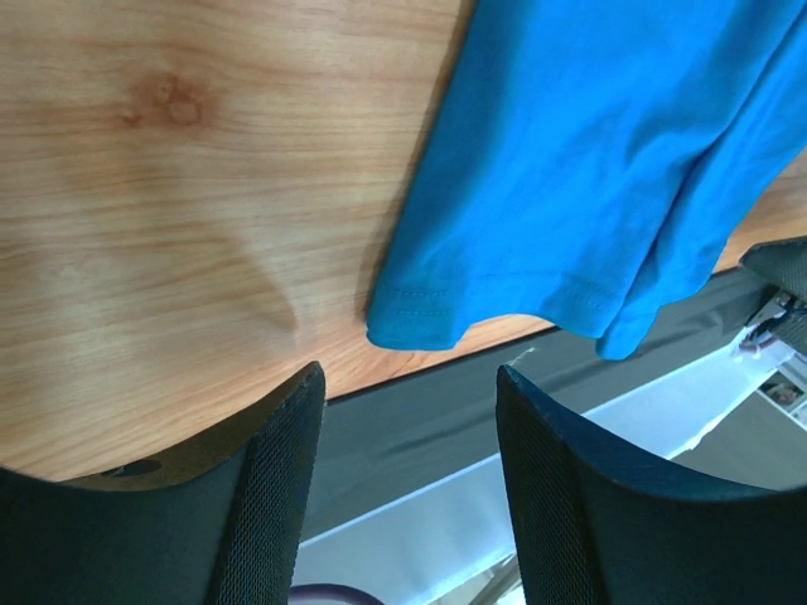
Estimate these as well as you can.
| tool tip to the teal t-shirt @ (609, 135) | 4 in |
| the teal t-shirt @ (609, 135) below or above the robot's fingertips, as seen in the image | above |
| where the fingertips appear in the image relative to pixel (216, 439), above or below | above |
